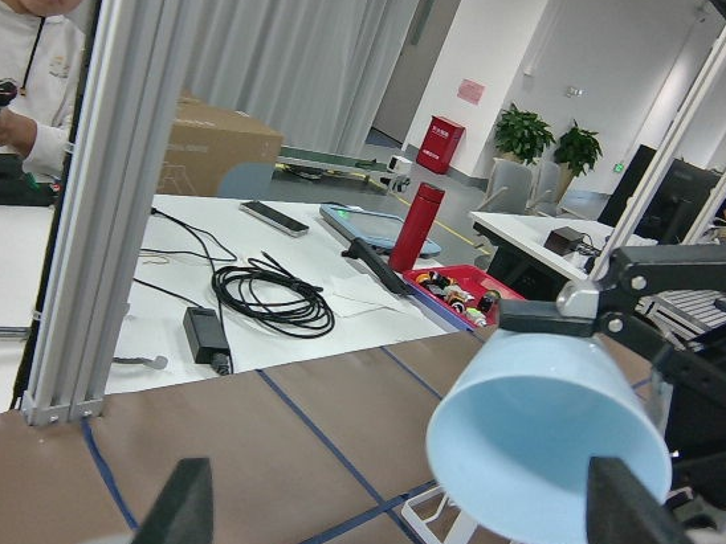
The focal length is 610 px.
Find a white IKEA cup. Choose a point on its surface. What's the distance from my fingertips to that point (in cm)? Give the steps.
Where the fingertips would meet: at (406, 468), depth ≈ 16.0 cm
White IKEA cup: at (542, 404), depth ≈ 26.7 cm
Forward = object depth − fingertip depth = 26.7 − 16.0 = 10.7 cm
Right of the fingertips ≈ 6.7 cm
Down from the fingertips ≈ 1.0 cm
Straight-line distance = √(forward² + right² + down²) = √(10.7² + 6.7² + 1.0²) = 12.7 cm
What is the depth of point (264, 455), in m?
0.644
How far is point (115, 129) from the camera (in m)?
0.466
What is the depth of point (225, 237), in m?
1.291
